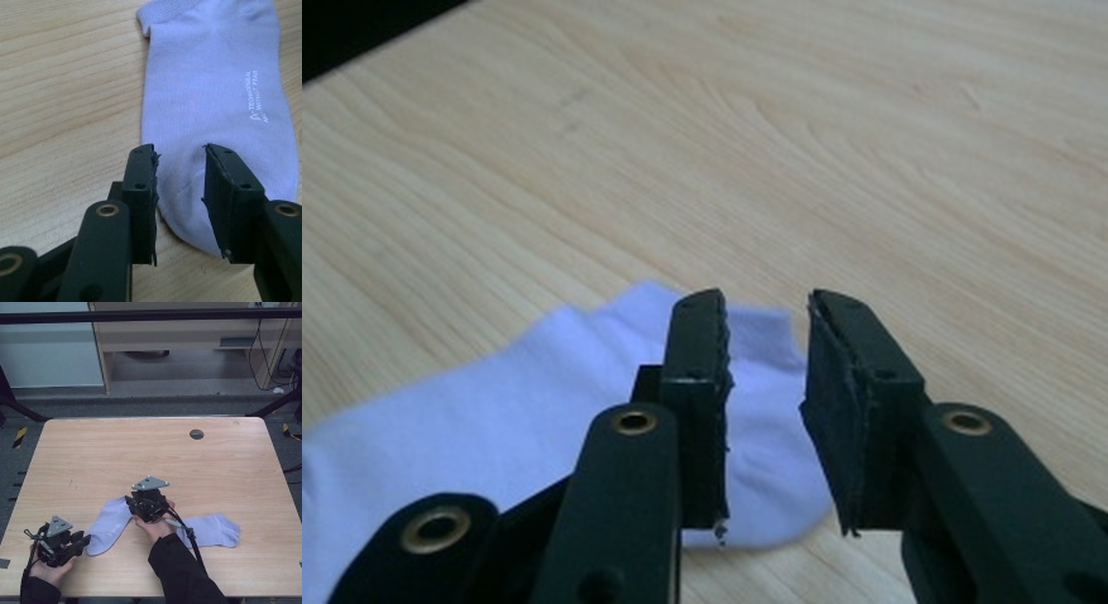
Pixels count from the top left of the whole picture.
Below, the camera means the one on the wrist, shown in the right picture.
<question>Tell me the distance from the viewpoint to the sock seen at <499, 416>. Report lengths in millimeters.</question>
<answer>I'd estimate 168 millimeters.</answer>
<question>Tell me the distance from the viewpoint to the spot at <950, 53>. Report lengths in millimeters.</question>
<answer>I'd estimate 264 millimeters.</answer>
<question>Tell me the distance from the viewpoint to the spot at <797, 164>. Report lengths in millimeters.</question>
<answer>I'd estimate 228 millimeters.</answer>
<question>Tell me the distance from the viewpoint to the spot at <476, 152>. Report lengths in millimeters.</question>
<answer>I'd estimate 260 millimeters.</answer>
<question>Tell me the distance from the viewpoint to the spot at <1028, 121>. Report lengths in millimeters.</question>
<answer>I'd estimate 228 millimeters.</answer>
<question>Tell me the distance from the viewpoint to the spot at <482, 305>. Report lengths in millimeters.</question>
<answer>I'd estimate 201 millimeters.</answer>
